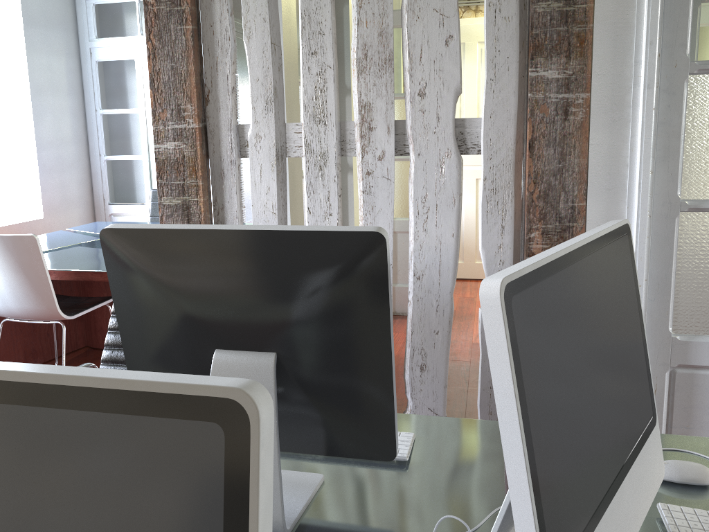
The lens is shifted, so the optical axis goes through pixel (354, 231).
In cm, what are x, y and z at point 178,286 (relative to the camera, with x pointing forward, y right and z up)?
(99, -28, -9)

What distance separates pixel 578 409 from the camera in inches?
28.1

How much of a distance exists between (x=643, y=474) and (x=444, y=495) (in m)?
0.33

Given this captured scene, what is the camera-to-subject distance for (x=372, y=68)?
201 cm

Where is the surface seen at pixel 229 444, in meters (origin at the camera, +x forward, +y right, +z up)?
(0.35, -0.07, -0.12)

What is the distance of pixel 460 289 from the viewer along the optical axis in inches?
207

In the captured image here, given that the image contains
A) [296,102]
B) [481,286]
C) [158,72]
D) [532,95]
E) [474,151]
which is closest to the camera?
[481,286]

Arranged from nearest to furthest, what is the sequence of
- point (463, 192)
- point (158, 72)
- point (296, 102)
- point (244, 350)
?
point (244, 350) < point (158, 72) < point (296, 102) < point (463, 192)

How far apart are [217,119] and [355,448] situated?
143 centimetres

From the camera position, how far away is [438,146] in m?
2.01

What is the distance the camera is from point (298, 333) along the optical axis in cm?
97

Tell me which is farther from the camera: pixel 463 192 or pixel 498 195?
pixel 463 192

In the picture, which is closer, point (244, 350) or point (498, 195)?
point (244, 350)

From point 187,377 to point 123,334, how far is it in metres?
0.77

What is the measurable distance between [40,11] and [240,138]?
13.5ft

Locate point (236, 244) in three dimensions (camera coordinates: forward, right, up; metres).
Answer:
(0.96, -0.19, -0.02)

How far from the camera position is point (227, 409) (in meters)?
0.35

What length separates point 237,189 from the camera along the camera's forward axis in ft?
7.17

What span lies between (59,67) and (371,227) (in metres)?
5.45

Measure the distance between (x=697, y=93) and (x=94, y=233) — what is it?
4.06 m

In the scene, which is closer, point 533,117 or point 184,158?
point 533,117

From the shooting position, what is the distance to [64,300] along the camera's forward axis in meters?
3.46

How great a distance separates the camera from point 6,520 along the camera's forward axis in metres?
0.38
